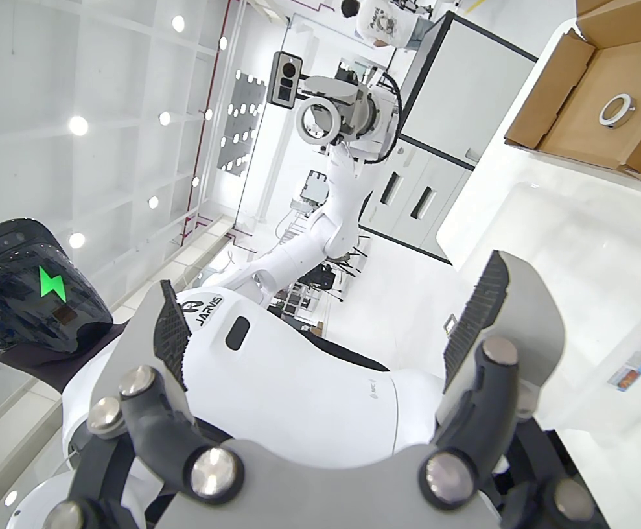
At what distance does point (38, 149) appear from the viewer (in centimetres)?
337.0

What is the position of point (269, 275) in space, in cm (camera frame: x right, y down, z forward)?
(-10.5, 2.4, 61.2)

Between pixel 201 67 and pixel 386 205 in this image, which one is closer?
pixel 386 205

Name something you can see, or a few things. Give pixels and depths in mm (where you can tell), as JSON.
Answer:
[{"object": "tray", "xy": [616, 294], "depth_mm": 335}, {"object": "flat ring", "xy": [616, 109]}]

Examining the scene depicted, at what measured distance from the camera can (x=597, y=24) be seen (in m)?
0.45

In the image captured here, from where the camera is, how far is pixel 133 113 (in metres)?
4.44

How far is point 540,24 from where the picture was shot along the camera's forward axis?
2.10 m

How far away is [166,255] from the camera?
653.7 cm

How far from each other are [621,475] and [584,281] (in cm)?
22.5

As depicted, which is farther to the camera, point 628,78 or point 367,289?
point 367,289

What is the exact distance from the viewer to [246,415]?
37.3cm

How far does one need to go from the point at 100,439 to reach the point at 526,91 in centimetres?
91.6

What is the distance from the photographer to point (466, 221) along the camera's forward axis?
2.610ft

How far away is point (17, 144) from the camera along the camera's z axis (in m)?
3.12

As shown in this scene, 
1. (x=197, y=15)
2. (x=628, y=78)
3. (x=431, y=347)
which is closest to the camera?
(x=628, y=78)

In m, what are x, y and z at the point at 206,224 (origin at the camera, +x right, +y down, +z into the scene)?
(-2.547, -0.842, 6.887)

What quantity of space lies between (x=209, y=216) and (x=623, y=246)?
7.17 metres

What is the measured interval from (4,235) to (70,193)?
452.7cm
